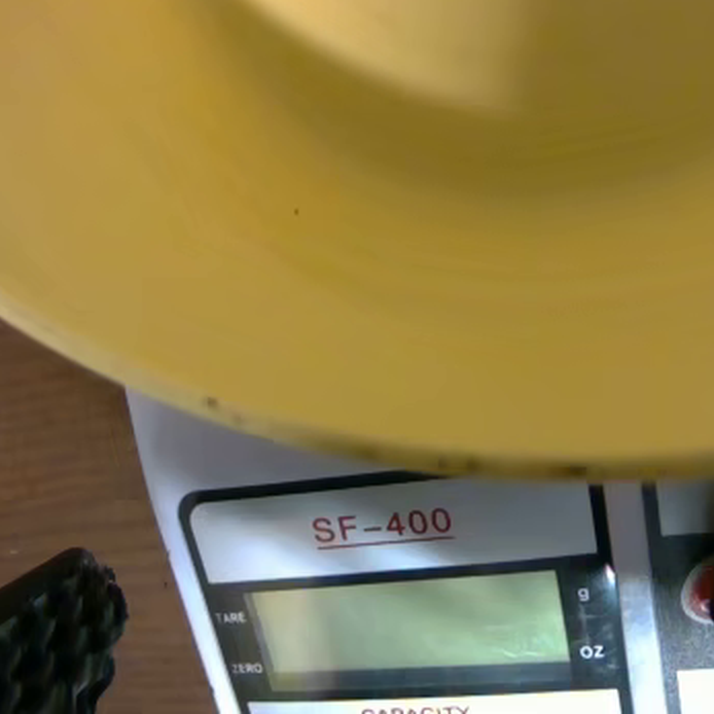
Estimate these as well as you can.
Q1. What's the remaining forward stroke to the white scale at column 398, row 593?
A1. 0.008 m

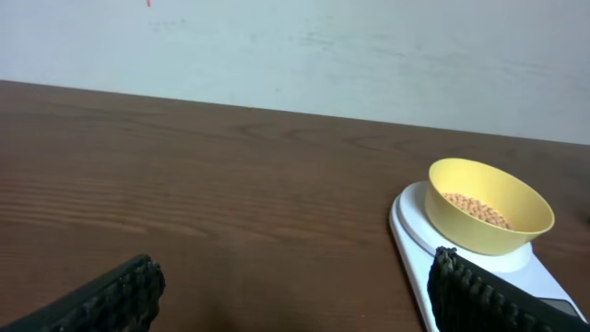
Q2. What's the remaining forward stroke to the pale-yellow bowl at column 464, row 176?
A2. 0.243 m

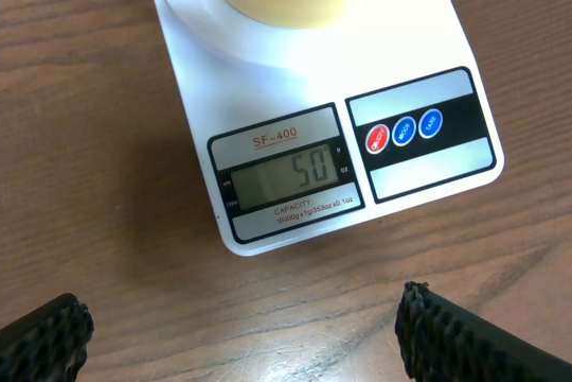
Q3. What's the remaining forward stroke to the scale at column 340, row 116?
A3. 0.103 m

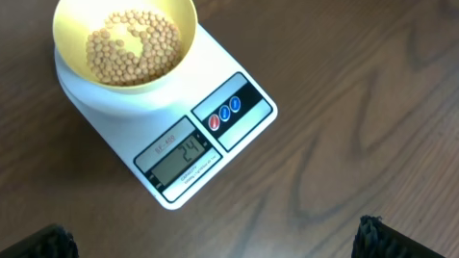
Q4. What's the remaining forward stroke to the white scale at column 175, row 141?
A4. 0.194 m

